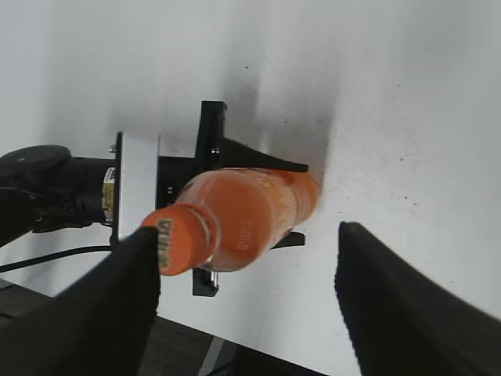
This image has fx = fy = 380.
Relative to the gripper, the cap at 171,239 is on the left.
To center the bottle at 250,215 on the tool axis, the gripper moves 3 millimeters right and 32 millimeters down.
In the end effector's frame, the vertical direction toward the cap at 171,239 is down.
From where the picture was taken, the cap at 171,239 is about 165 millimeters away.
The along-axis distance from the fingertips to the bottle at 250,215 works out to 78 millimeters.
